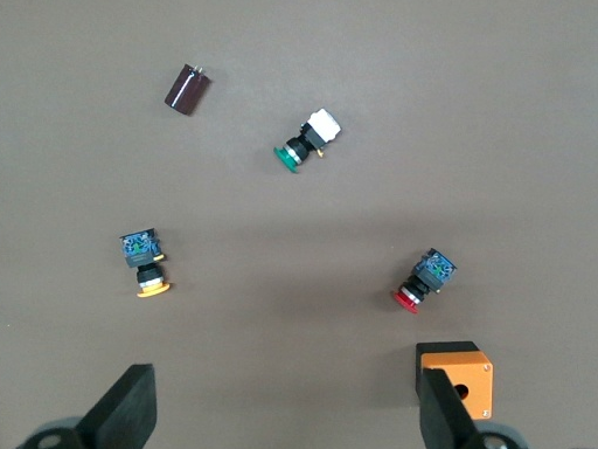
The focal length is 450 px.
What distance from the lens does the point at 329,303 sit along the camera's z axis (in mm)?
578

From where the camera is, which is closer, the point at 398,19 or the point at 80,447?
the point at 80,447

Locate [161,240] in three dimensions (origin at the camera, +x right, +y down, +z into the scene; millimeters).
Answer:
(-170, 19, 573)

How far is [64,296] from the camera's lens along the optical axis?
1.938 feet

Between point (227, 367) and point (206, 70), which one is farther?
point (227, 367)

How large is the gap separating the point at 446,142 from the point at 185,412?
0.49 m

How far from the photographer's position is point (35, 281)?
58.9 centimetres

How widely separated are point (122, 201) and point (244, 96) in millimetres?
199

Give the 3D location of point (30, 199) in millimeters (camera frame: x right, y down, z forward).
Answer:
(-330, -31, 570)

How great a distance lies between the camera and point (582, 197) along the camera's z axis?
21.29 inches

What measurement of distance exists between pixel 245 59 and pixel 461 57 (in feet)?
0.84

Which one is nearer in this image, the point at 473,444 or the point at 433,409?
the point at 473,444

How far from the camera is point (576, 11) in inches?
19.84

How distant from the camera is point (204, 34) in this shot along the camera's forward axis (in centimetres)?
52.7

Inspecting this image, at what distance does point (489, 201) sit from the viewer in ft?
1.79

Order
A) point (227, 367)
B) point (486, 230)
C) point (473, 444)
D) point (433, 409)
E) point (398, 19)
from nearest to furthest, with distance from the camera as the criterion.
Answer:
1. point (473, 444)
2. point (433, 409)
3. point (398, 19)
4. point (486, 230)
5. point (227, 367)

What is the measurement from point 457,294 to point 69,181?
503 millimetres

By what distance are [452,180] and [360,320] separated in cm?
21.1

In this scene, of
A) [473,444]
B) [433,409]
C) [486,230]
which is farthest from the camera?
[486,230]

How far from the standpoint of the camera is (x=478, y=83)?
0.52 meters

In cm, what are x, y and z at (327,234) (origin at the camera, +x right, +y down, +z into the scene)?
(3.6, 1.2, 56.2)

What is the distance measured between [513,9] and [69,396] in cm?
74.0

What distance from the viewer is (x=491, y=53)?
20.33 inches
